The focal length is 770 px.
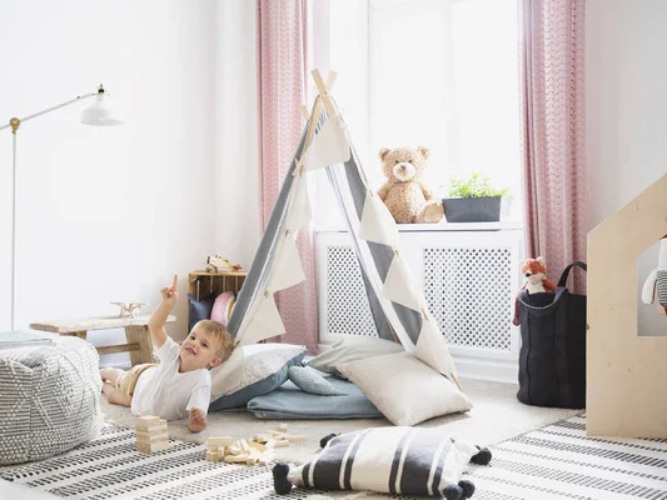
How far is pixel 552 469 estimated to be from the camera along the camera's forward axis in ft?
7.12

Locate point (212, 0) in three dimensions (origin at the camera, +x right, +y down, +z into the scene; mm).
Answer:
(-734, -1509, 4659)

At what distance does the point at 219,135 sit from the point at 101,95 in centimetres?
133

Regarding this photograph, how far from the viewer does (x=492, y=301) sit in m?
3.69

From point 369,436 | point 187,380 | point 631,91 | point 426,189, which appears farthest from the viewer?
point 426,189

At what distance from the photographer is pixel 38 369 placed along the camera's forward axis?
2.31 m

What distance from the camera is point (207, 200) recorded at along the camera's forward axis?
4632 mm

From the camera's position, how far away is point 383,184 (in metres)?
4.18

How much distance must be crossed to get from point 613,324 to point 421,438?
2.78ft

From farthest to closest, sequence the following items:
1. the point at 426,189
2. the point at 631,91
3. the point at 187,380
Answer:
the point at 426,189 → the point at 631,91 → the point at 187,380

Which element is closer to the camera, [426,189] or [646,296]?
[646,296]

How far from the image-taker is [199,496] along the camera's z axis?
77.1 inches

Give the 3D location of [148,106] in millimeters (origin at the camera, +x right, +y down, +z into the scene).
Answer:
(-1026, -794, 4274)

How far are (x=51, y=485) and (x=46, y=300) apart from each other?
73.5 inches

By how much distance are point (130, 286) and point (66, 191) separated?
63 centimetres

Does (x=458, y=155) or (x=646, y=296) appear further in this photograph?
(x=458, y=155)

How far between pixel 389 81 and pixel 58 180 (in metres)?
2.00

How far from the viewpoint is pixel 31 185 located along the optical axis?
3.70 meters

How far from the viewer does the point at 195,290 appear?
14.5ft

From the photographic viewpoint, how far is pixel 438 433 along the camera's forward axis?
215 cm

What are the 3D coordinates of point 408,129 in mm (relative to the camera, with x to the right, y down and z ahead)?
(443, -712, 4541)

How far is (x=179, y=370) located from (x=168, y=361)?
6 centimetres
